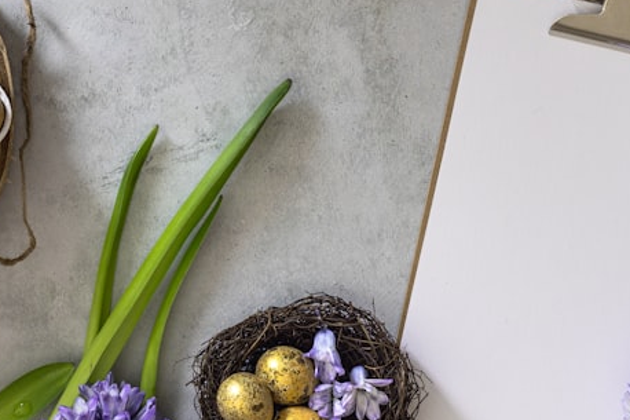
[request] Along the viewing direction, how far away is the hyacinth leaf at pixel <113, 237>?
[reply] 64.9 cm
[request] Find the depth of point <528, 120>.
[reply] 65.9 cm
[request] So is point <453, 300> further from the camera than 100 cm, would you say? True or false?
[reply] false
[request] Depth to point <502, 51>, please.
[reply] 65.9 cm
